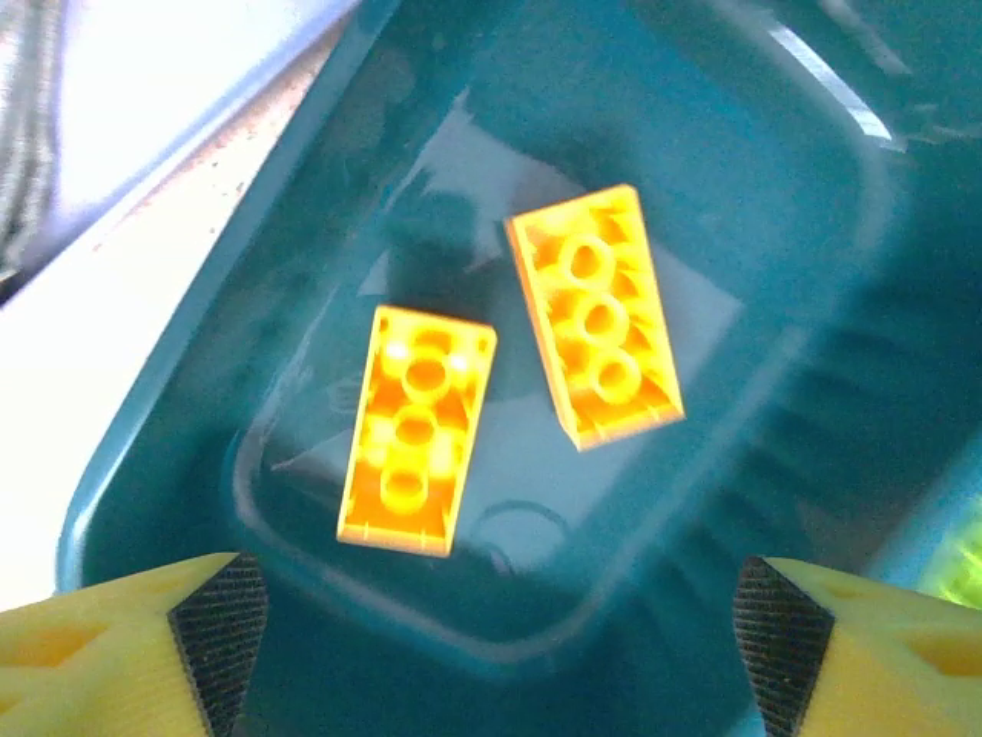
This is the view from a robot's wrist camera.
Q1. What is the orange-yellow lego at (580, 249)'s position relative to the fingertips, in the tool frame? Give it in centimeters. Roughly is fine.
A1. 2 centimetres to the right, 3 centimetres up and 9 centimetres forward.

